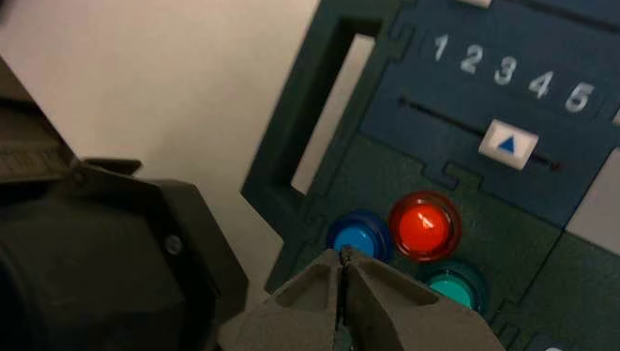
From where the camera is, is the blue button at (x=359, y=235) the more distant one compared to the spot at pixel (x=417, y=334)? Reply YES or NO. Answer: YES
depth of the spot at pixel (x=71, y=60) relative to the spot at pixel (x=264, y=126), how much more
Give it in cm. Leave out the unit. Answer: 9.0
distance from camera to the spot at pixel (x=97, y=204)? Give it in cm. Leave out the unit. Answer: 19.9
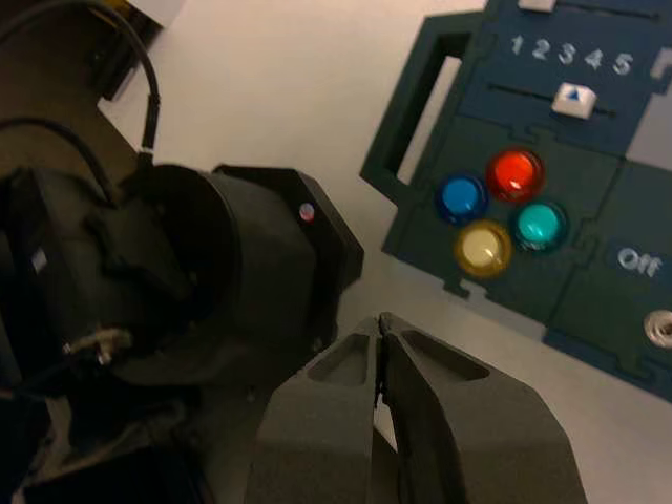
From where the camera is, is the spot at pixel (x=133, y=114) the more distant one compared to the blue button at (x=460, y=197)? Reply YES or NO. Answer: YES
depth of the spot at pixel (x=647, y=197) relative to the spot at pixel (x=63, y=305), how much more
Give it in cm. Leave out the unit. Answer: 3.7
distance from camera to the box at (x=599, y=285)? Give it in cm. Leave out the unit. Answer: 23.2
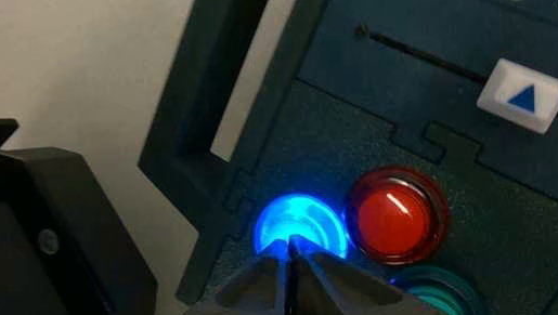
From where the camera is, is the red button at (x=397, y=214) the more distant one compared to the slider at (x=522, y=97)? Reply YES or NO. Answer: YES
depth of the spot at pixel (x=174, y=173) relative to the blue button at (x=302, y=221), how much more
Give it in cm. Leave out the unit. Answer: 2.4
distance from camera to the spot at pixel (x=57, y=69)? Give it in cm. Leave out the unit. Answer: 30.4
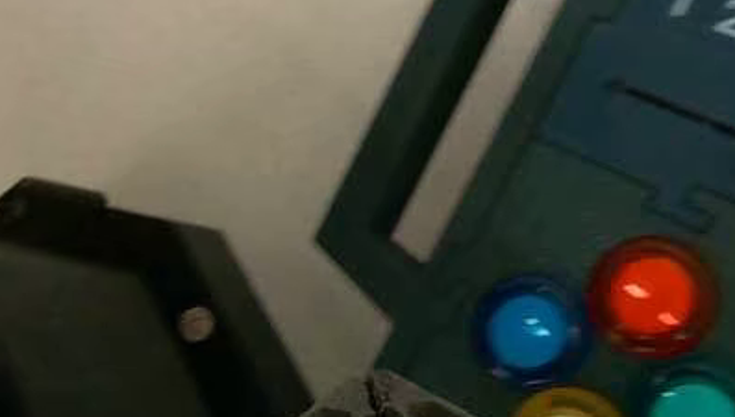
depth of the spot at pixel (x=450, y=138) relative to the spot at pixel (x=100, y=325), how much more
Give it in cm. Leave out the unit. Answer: 9.9
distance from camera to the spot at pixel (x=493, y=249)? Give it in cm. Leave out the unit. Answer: 23.2
